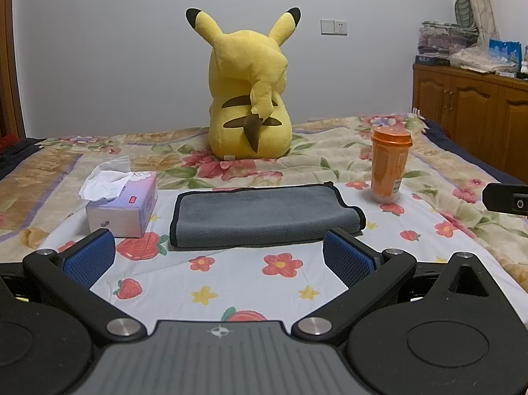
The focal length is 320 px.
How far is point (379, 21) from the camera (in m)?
1.73
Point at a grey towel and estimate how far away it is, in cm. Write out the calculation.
Pixel: (299, 213)
Endpoints: (171, 222), (361, 209)
Span in pixels = √((361 - 171)² + (222 - 209)²) = 190 px
Real span ≈ 29.9 cm
Distance = focal length × real span / span in pixels = 320 × 29.9 / 190 = 50.4 cm
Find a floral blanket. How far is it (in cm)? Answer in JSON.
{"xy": [16, 215], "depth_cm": 54.6}
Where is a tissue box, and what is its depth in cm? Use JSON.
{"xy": [125, 215], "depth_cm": 47.5}
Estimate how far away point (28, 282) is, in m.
0.08
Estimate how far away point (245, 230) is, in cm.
46.2
